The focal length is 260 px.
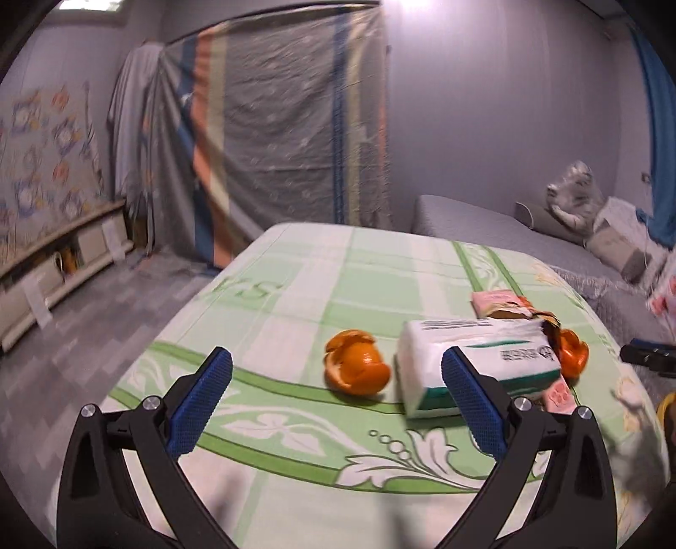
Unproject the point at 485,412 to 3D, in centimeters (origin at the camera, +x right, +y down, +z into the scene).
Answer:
(5.0, 4.7, 6.8)

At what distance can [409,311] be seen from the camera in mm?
326

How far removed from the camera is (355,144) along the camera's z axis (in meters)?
1.168

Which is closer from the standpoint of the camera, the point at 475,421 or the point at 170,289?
the point at 475,421

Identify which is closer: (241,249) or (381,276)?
(381,276)

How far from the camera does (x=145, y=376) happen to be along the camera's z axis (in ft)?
0.644

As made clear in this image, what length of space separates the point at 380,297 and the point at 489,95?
187.7 centimetres

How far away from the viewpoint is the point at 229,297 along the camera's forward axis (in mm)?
329

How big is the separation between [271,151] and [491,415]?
1.424 metres

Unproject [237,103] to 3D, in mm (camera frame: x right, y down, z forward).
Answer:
(-556, -945, 1129)

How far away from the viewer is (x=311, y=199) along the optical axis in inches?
52.19

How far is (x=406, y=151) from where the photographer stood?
1.607 m

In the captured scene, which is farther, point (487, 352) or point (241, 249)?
point (241, 249)

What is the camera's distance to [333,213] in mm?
1342

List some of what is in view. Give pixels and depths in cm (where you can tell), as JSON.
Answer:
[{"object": "green-patterned tablecloth", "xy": [295, 287], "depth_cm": 35.9}, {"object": "tissue pack", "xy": [477, 362]}, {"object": "snack wrapper", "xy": [545, 318], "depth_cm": 22.7}]

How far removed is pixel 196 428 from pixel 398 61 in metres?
1.999

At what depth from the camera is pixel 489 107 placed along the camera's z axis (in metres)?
1.308

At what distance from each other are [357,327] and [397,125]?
66.31 inches
